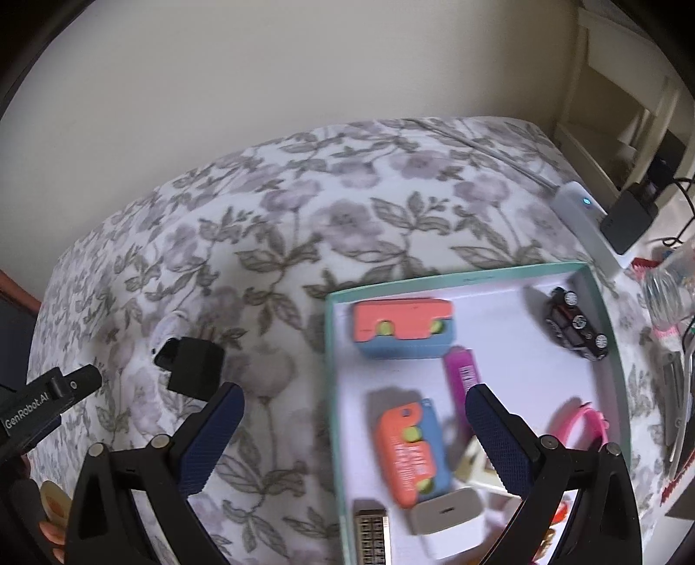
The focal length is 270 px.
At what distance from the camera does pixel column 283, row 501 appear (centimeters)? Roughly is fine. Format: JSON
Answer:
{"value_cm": 16}
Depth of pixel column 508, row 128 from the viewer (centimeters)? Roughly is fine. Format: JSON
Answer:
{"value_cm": 29}
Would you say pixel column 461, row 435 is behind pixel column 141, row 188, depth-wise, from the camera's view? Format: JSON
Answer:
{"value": false}
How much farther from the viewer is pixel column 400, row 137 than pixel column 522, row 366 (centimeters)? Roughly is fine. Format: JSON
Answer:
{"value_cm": 13}
